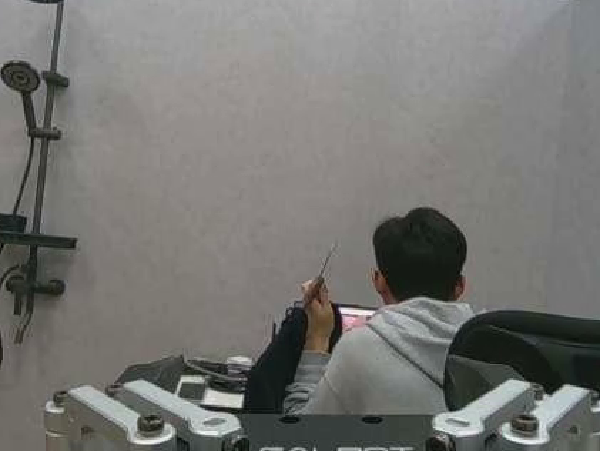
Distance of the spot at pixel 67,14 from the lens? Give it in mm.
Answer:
About 1975 millimetres.
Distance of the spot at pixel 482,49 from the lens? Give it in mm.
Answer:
About 2050 millimetres.
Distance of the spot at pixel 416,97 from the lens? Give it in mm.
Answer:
About 2033 millimetres.
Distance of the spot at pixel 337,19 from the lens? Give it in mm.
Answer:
About 2023 millimetres.
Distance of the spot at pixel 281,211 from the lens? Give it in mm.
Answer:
About 1998 millimetres.
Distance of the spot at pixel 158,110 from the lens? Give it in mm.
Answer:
About 1983 millimetres.
